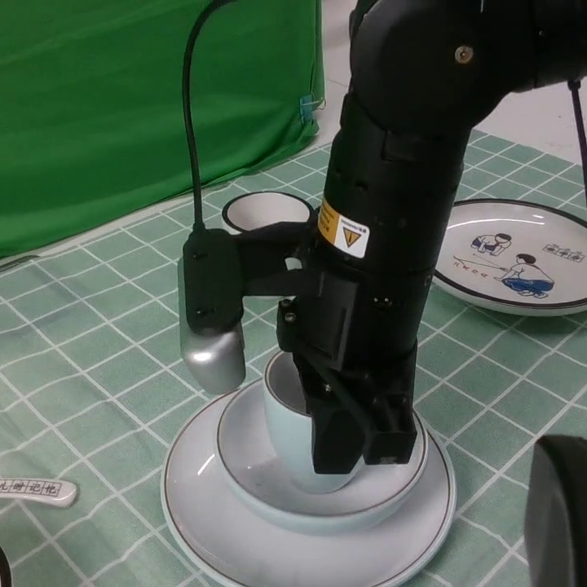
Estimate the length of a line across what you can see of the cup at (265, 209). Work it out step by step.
Physical size ≈ 7.3 cm
Edges: (222, 217), (305, 202)
Apparent size = √((305 - 222)² + (217 - 202)²) = 84 px
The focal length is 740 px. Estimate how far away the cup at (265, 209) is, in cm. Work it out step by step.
Depth = focal length · physical size / apparent size = 740 · 7.3 / 84 = 64.3 cm
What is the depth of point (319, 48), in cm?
87.9
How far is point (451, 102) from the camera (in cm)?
27.2
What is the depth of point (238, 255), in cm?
34.4
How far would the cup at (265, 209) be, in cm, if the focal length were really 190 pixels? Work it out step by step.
Depth = focal length · physical size / apparent size = 190 · 7.3 / 84 = 16.5 cm
